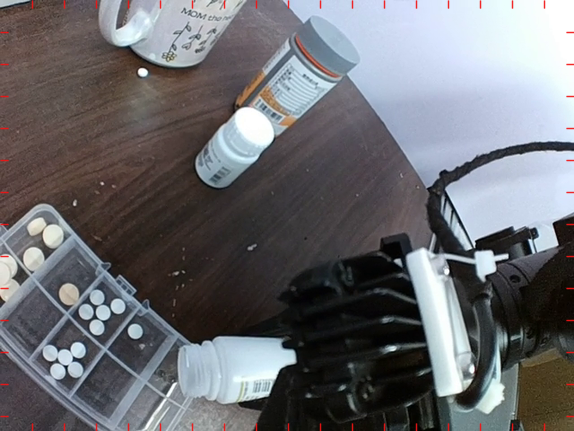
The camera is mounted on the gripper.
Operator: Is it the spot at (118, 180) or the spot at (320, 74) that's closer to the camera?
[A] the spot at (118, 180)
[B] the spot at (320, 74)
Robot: A
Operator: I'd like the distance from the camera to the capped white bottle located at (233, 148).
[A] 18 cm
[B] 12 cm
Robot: A
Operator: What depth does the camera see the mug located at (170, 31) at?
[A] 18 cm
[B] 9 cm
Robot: A
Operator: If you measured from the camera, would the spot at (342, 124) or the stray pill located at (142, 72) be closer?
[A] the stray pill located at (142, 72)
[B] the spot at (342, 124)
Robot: A
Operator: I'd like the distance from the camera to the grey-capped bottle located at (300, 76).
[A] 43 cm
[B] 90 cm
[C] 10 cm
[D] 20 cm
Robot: D
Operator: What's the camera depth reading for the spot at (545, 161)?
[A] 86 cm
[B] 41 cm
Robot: B
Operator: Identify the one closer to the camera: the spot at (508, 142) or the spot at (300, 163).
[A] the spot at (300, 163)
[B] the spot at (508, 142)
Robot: A
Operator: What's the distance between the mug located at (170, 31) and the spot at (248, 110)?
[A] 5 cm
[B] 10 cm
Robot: B
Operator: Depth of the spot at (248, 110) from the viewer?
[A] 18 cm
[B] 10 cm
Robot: A
